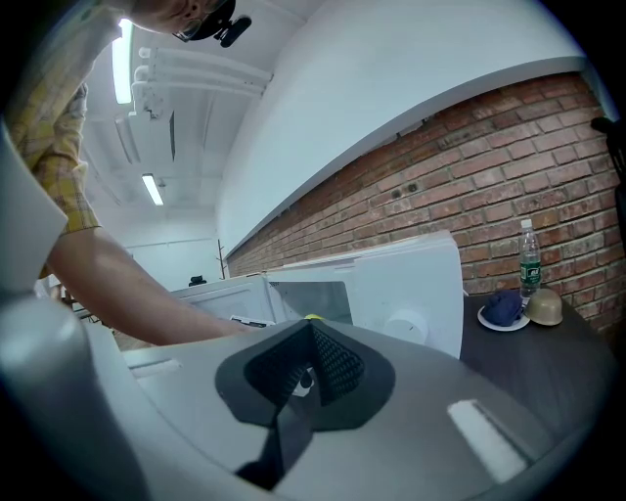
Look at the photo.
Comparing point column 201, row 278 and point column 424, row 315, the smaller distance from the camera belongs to point column 424, row 315.
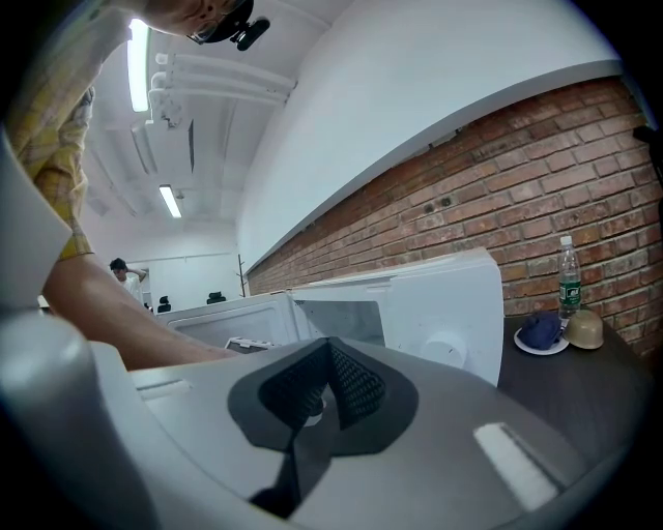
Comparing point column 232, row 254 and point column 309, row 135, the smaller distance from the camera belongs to point column 309, row 135.
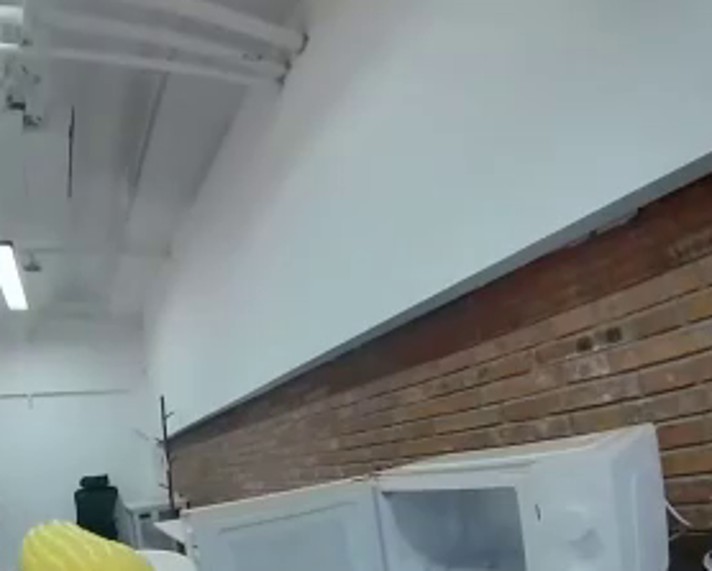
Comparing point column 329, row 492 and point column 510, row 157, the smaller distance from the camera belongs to point column 329, row 492.
